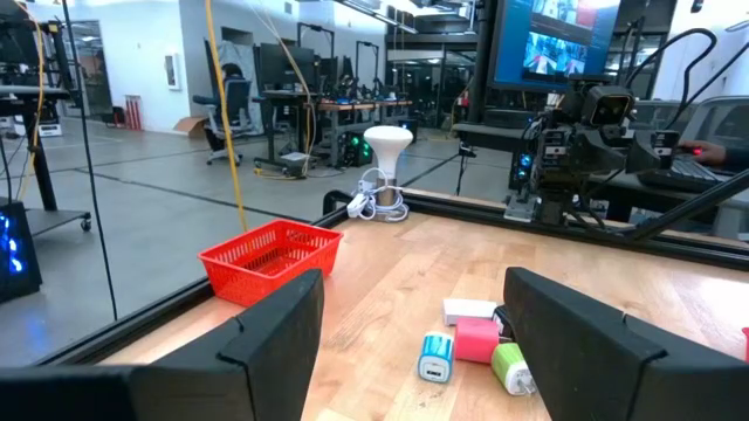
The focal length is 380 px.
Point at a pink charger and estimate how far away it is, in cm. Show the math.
Pixel: (476, 331)
Opposite edges: (456, 338), (499, 343)
Size in pixels = sqrt((499 - 456)^2 + (343 - 338)^2) = 43 px
Real size: about 4.1 cm
Distance from the camera = focal length * real size / size in pixels = 380 * 4.1 / 43 = 36.2 cm
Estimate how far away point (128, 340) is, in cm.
36.3
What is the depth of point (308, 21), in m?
5.377
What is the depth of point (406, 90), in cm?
558.4
